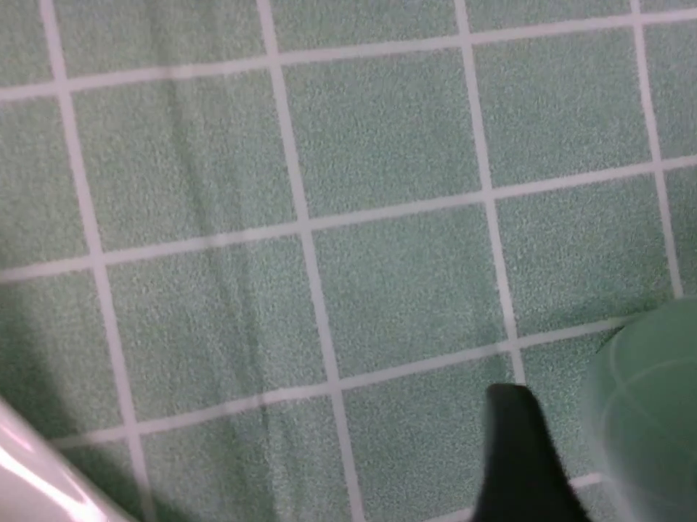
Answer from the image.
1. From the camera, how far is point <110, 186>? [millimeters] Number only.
144
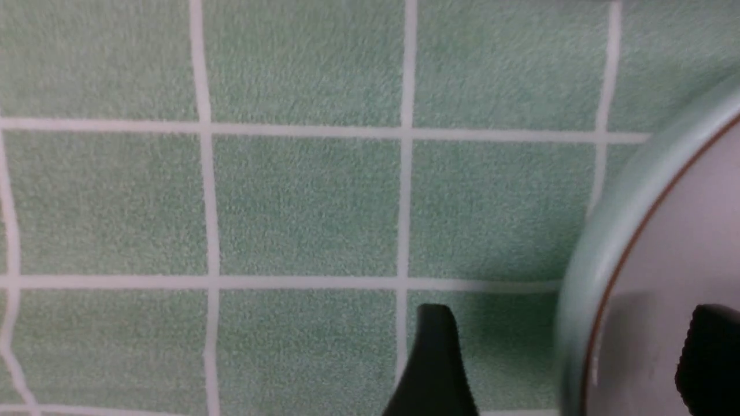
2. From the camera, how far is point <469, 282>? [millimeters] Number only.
139
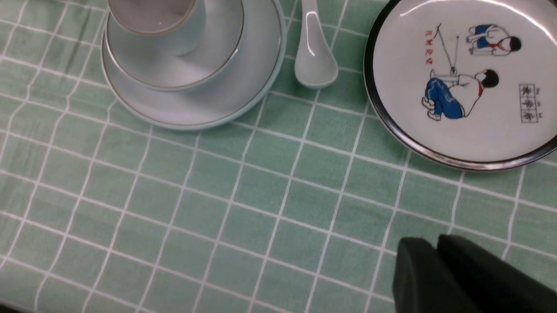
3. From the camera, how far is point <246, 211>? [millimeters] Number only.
368
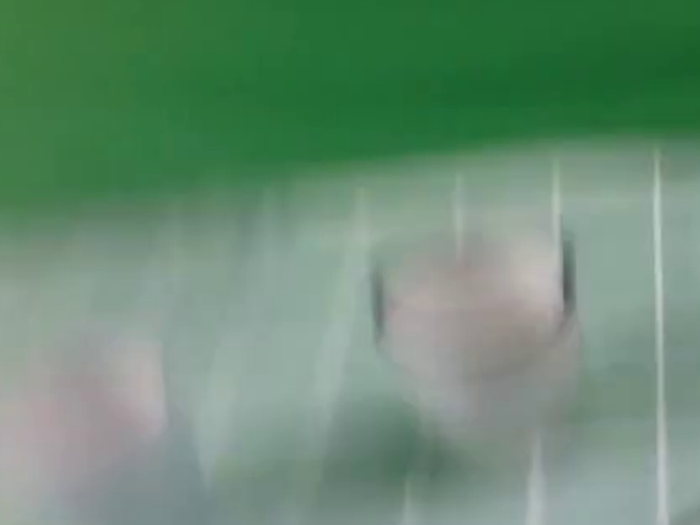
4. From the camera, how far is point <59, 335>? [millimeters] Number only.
729
